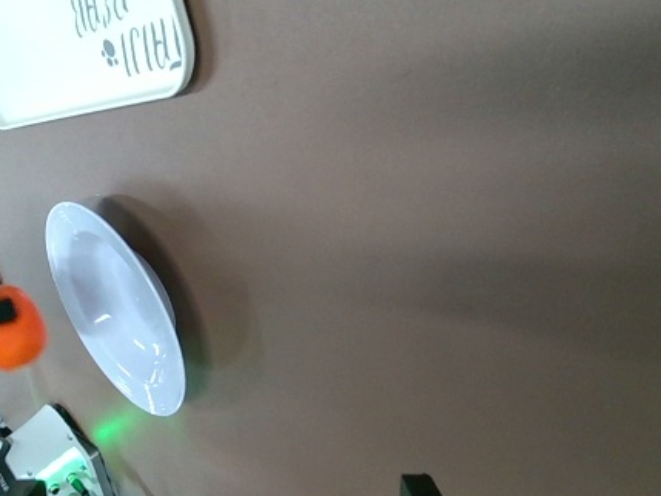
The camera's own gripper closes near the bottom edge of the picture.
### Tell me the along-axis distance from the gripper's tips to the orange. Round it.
36 cm

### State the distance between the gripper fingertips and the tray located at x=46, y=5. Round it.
44 cm

